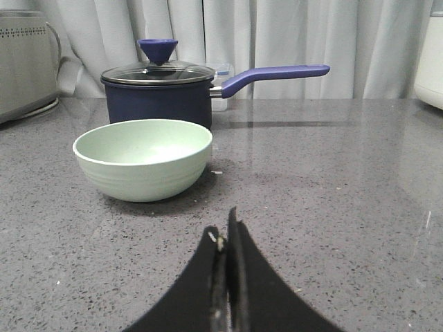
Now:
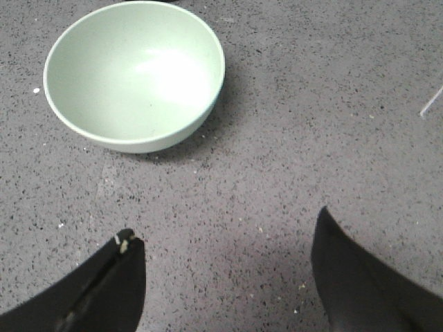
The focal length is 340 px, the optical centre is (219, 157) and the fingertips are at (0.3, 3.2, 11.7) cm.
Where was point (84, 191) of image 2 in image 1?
[80, 234]
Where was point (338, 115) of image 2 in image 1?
[310, 188]
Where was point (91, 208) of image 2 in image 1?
[84, 244]
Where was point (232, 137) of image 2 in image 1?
[221, 201]
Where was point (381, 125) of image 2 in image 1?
[347, 192]
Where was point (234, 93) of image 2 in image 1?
[222, 180]
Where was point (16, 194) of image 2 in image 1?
[15, 238]
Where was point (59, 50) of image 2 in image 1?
[86, 137]
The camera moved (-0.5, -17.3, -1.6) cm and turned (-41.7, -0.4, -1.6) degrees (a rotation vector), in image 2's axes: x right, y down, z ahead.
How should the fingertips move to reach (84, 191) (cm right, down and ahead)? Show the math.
Match in image 1: (80, 234)
Lens distortion: small
With the camera's turn undone = (80, 234) rotated by (41.7, 0.4, 1.6) degrees = (68, -36)
Disparity in y = -36 - 191 = -227 px
Pixels from centre = -36 - 157 = -193 px
Depth = (focal length · move down - pixels from centre · move ahead) / disparity = (340 · (-17.3) - (-193) · (-1.6)) / (-227) = (-5882 - 308.8) / (-227) = -6190.8 / (-227) = 27.3 cm
Right of the camera = (x - centre x) · depth / focal length = (84 - 219) · 27.3 / 340 = -10.8 cm
Down from the camera = (y - centre y) · depth / focal length = (191 - 157) · 27.3 / 340 = 2.7 cm
From the fingertips = (right, down, depth) - fingertips = (-10.8, 2.7, 27.3) - (0.3, 3.2, 11.7) = (-11.1, -0.5, 15.6) cm
Is that point where the fingertips would close? no
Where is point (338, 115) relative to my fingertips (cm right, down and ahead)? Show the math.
Match in image 1: (310, 188)
Lens distortion: small
With the camera's turn undone = (310, 188) rotated by (41.7, 0.4, 1.6) degrees = (337, -91)
Disparity in y = -91 - 115 = -206 px
Pixels from centre = -91 - 157 = -248 px
Depth = (focal length · move down - pixels from centre · move ahead) / disparity = (340 · (-17.3) - (-248) · (-1.6)) / (-206) = (-5882 - 396.8) / (-206) = -6278.8 / (-206) = 30.5 cm
Right of the camera = (x - centre x) · depth / focal length = (338 - 219) · 30.5 / 340 = 10.7 cm
Down from the camera = (y - centre y) · depth / focal length = (115 - 157) · 30.5 / 340 = -3.8 cm
From the fingertips = (right, down, depth) - fingertips = (10.7, -3.8, 30.5) - (0.3, 3.2, 11.7) = (10.4, -7.0, 18.8) cm
Is that point where the fingertips would close? no
